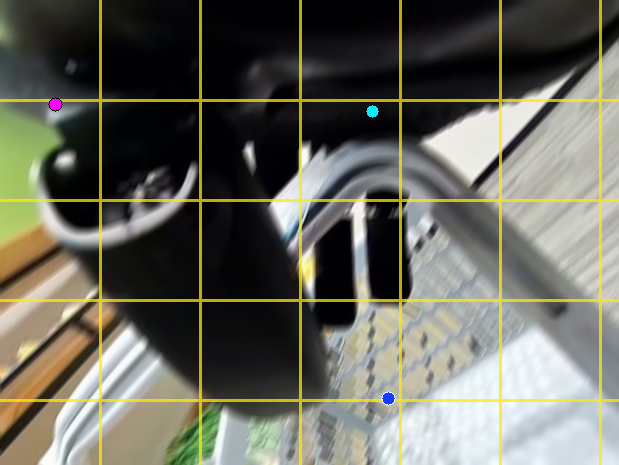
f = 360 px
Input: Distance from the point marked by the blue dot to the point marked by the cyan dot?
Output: About 357mm.
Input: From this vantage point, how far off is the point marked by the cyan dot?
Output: Maybe 70mm.
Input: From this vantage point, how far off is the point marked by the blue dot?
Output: I'd estimate 362mm.
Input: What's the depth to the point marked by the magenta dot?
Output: The point marked by the magenta dot sits about 55mm away.
